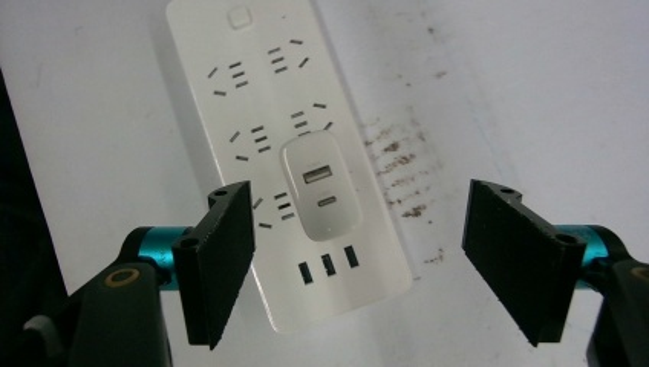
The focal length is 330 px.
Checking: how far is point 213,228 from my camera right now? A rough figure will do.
8 centimeters from the camera.
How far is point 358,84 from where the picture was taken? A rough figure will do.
The depth is 23 centimeters.
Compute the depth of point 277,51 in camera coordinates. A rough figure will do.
20 centimeters.
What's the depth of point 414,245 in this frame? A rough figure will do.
The camera is 22 centimeters from point 414,245.
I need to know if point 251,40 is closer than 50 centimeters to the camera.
yes
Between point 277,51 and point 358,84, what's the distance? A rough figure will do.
Around 6 centimeters, point to point.
